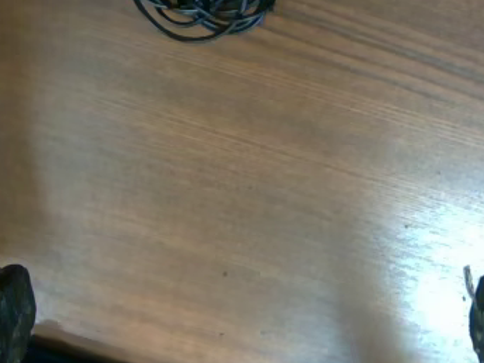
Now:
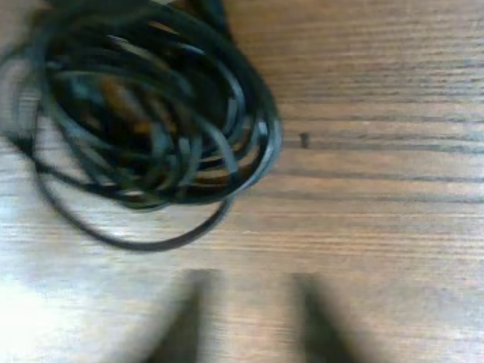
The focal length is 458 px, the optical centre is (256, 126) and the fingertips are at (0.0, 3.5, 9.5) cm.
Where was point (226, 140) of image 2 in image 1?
out of view
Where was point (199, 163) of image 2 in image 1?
out of view
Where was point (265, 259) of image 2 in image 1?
[221, 78]
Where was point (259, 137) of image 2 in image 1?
out of view
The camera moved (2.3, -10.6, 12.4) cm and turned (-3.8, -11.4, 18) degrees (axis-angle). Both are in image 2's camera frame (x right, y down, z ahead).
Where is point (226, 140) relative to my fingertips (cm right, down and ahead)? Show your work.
Same point in image 1: out of view, so can't triangulate
Depth ~ 13.7 cm
Right of the camera = (x - centre x) * depth / focal length = (226 - 256) * 13.7 / 458 = -0.9 cm
Down from the camera = (y - centre y) * depth / focal length = (140 - 126) * 13.7 / 458 = 0.4 cm
Offset = (right, down, depth) - fingertips = (-0.9, 0.4, 13.7) - (0.0, 3.5, 9.5) = (-0.9, -3.1, 4.2) cm
Is that point where the fingertips would close? no
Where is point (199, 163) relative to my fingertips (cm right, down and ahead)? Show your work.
Same point in image 1: out of view, so can't triangulate
Depth ~ 14.7 cm
Right of the camera = (x - centre x) * depth / focal length = (199 - 256) * 14.7 / 458 = -1.8 cm
Down from the camera = (y - centre y) * depth / focal length = (163 - 126) * 14.7 / 458 = 1.2 cm
Offset = (right, down, depth) - fingertips = (-1.8, 1.2, 14.7) - (0.0, 3.5, 9.5) = (-1.8, -2.3, 5.2) cm
Is that point where the fingertips would close? no
